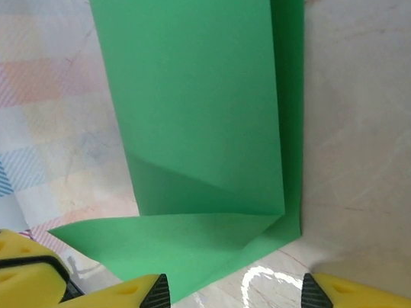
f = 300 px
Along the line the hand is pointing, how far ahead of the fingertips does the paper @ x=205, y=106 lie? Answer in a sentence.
The paper @ x=205, y=106 lies ahead of the gripper tips, along the gripper axis, by 27 mm.
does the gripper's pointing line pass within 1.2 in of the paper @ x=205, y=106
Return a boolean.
false
